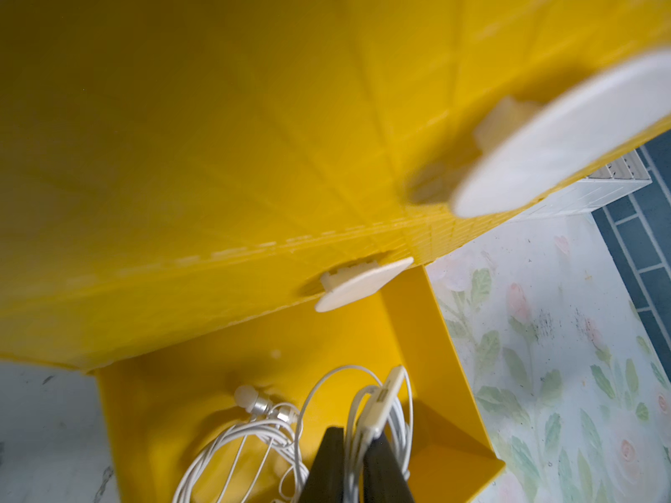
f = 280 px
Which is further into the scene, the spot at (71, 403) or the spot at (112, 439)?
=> spot at (71, 403)
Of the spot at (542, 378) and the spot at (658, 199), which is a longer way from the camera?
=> spot at (658, 199)
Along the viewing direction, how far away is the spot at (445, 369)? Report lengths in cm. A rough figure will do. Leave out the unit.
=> 19
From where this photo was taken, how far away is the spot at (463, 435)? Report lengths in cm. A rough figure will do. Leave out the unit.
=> 19
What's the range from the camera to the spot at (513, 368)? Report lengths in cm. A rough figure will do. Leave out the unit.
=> 29
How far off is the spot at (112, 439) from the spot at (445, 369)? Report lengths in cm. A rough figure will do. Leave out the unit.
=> 18
